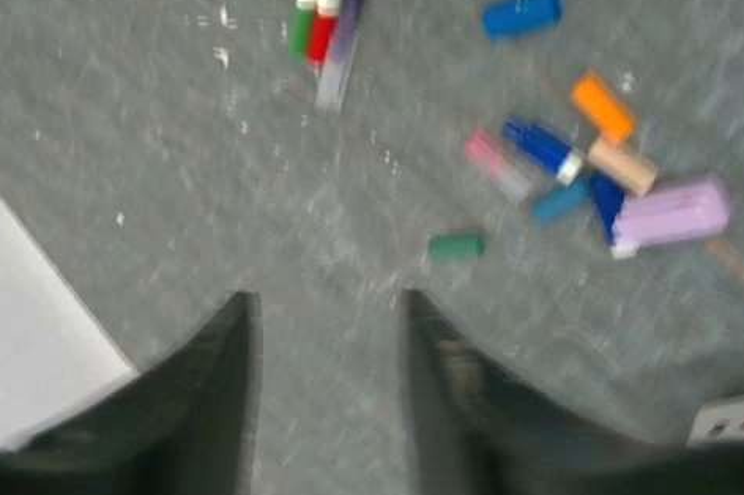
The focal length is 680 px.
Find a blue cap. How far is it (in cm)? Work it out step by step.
Location: (528, 11)
Edges: (485, 25), (559, 0)
Size in pixels = sqrt((559 - 485)**2 + (25 - 0)**2) = 78 px
Actual size ~ 3.2 cm
Distance = focal length * actual size / size in pixels = 680 * 3.2 / 78 = 27.9 cm
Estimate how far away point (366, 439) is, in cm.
51.7
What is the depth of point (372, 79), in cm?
36.0
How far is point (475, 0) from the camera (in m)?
0.310
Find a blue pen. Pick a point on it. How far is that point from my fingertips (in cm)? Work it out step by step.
Where the fingertips would meet: pixel (328, 303), depth ~ 14.9 cm
Blue pen: pixel (541, 145), depth ~ 31.7 cm
Forward = object depth - fingertip depth = 31.7 - 14.9 = 16.8 cm
Right of the fingertips ~ 9.7 cm
Down from the fingertips ~ -5.2 cm
Distance = sqrt(forward**2 + right**2 + down**2) = sqrt(16.8**2 + 9.7**2 + (-5.2)**2) = 20.1 cm
